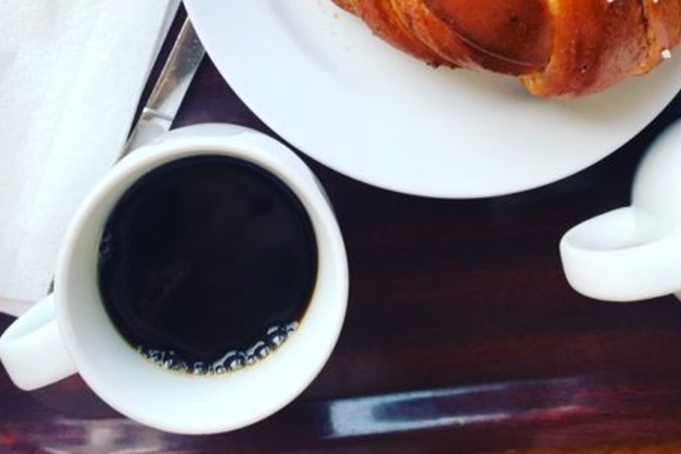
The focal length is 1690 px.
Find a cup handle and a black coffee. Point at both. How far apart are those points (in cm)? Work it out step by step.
Cup handle: pixel (625, 257), depth ≈ 52.8 cm
Black coffee: pixel (206, 265), depth ≈ 57.1 cm
Difference across the image ≈ 13.5 cm
Depth difference = 57.1 − 52.8 = 4.3 cm
Total distance = √(difference across the image² + depth difference²) = √(13.5² + 4.3²) = 14.2 cm
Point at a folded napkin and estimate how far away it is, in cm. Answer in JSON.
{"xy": [16, 67], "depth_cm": 58.3}
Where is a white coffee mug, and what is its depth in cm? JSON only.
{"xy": [139, 377], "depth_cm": 55.0}
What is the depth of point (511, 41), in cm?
53.1
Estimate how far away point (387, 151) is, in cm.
57.1
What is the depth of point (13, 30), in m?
0.582
